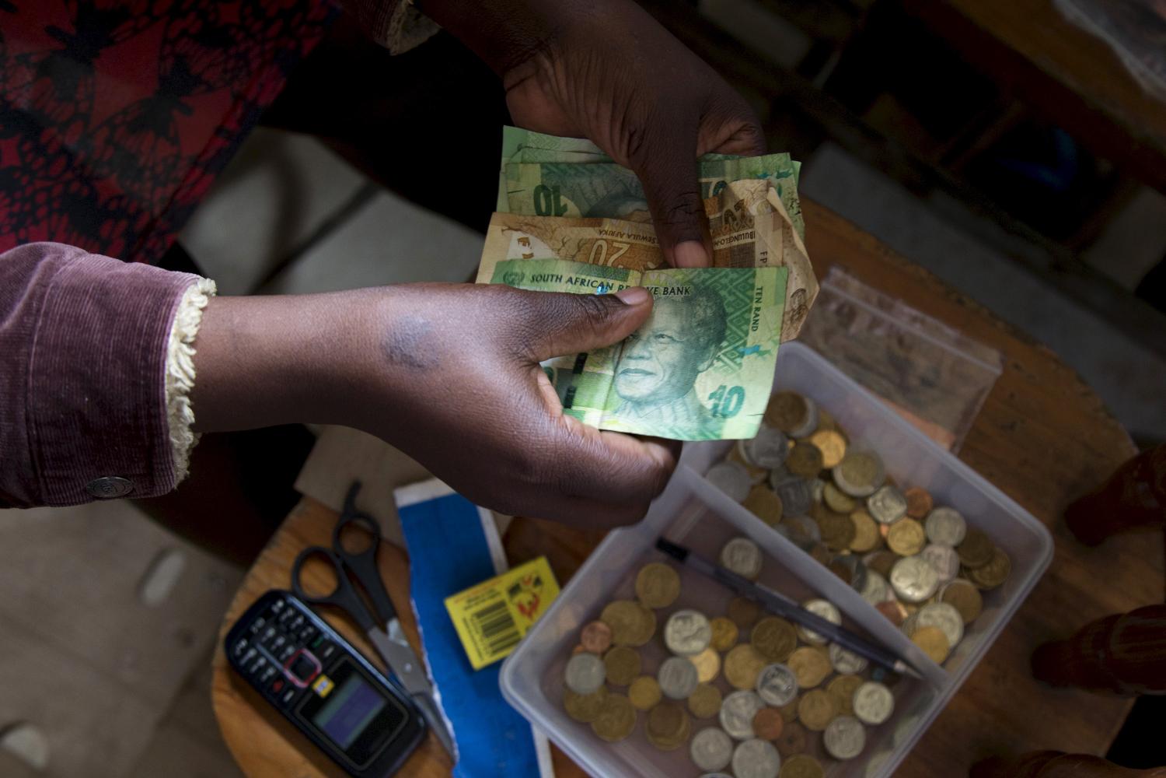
Query: Need depth of the stack of banknotes at column 692, row 305 from the camera.
Result: 461 millimeters.
Query: What's the distance to the scissors at column 382, row 609 from the camera position?
Result: 486 millimeters.
Query: What distance separates the green ten rand note at column 671, row 348 from the camera?
Result: 466 millimeters.
Query: Figure out whether point column 1065, row 412 or point column 688, row 79 is nearer the camera.
Result: Point column 688, row 79.
Query: Find the distance between the stack of banknotes at column 692, row 305 and the yellow card with barcode at column 501, row 610.
Result: 167 millimeters.
Query: closest to cam between the yellow card with barcode at column 501, row 610 and point column 228, row 396?
Result: Point column 228, row 396.
Query: please estimate depth for point column 1134, row 638
Result: 424 millimeters.
Query: Distance of the scissors at column 382, row 609 relative to the green ten rand note at column 671, row 348?
Result: 182 millimeters.
